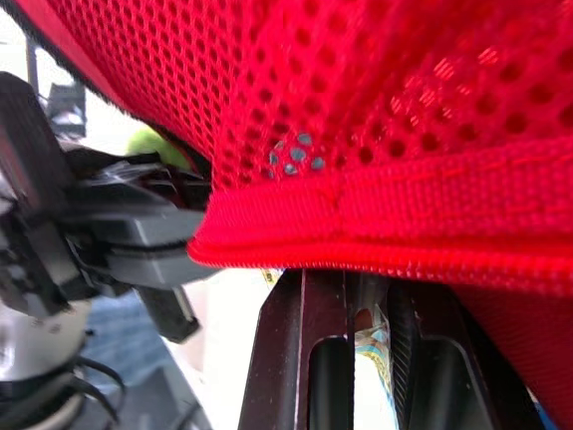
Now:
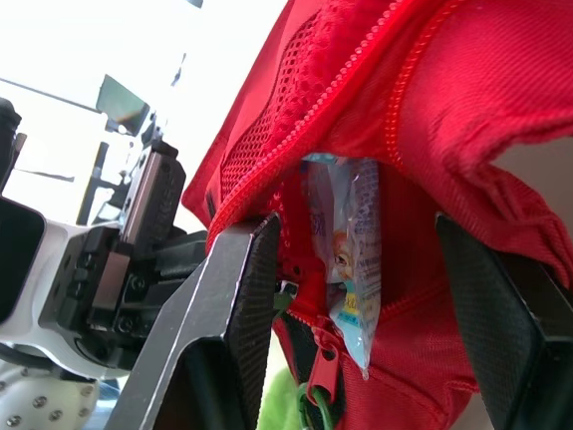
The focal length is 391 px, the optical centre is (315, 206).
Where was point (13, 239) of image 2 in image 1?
out of view
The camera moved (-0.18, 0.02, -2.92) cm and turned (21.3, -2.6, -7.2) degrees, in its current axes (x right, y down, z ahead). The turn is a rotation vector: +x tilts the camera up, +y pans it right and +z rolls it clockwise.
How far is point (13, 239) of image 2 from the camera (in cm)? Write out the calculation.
Same point in image 1: out of view, so can't triangulate
Depth: about 14.4 cm
